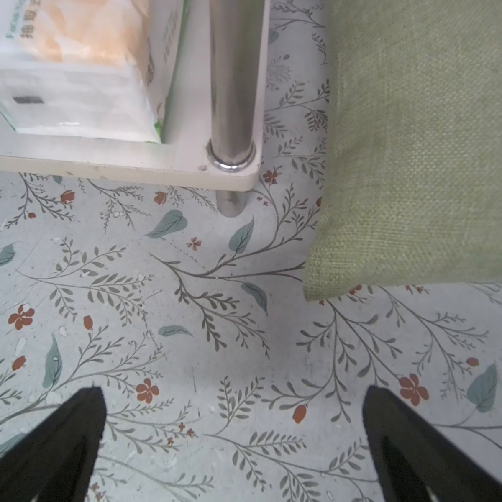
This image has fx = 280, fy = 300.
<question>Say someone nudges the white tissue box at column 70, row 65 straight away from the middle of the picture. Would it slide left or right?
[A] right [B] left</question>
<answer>B</answer>
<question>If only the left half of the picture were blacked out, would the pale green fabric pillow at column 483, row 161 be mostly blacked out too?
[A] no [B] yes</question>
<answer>A</answer>
